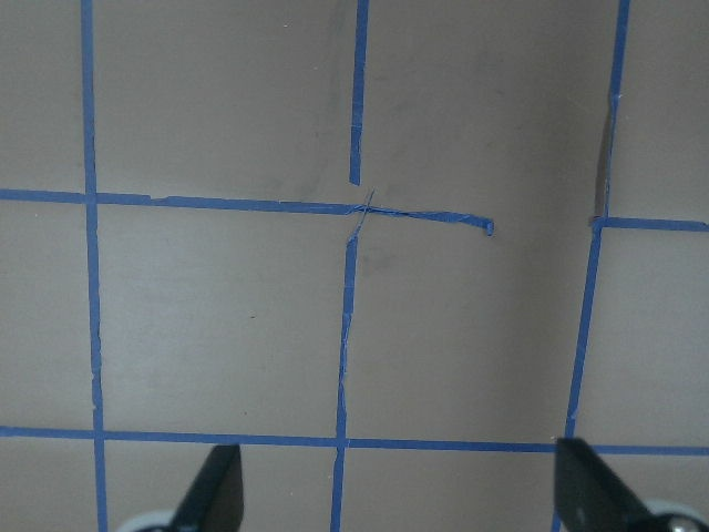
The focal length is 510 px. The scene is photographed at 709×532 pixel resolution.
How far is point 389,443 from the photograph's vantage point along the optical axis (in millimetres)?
528

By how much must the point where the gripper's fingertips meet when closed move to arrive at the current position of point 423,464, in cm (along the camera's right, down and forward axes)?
(5.8, 14.7, 37.3)

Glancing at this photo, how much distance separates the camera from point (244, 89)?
46.5 cm

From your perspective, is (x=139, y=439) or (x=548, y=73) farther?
(x=139, y=439)

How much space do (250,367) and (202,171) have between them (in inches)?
7.67

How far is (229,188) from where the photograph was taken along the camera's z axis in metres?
0.48

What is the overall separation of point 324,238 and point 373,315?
0.09 metres

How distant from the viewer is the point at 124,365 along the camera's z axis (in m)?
0.51

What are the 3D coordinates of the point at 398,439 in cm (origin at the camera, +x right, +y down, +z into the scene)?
(4.3, 17.6, 52.8)

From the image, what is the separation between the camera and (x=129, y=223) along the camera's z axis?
1.581 feet

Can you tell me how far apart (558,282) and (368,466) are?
26.8 centimetres

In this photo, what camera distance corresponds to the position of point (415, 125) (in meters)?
0.47

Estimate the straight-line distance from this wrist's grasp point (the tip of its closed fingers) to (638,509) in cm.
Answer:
7.0

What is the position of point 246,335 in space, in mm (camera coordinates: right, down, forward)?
(-107, 66, 504)

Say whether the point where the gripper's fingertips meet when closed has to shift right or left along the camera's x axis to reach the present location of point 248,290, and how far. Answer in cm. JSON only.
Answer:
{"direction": "left", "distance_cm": 11.6}

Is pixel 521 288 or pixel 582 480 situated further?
pixel 521 288

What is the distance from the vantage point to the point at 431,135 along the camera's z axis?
477mm

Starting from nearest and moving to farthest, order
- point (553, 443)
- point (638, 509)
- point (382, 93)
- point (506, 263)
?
1. point (638, 509)
2. point (382, 93)
3. point (506, 263)
4. point (553, 443)

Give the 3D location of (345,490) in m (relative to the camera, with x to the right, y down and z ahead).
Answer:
(-0.011, 0.232, 0.536)

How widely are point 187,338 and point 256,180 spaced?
0.553ft

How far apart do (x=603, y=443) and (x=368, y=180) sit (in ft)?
1.21

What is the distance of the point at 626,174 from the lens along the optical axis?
19.24 inches

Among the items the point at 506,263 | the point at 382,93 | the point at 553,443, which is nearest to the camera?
the point at 382,93

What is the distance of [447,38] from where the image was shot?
1.517 feet

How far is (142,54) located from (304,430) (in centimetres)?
38.7

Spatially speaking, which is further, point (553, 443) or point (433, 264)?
point (553, 443)

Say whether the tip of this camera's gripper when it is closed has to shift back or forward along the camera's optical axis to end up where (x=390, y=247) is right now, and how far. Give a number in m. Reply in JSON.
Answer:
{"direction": "forward", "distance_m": 0.333}
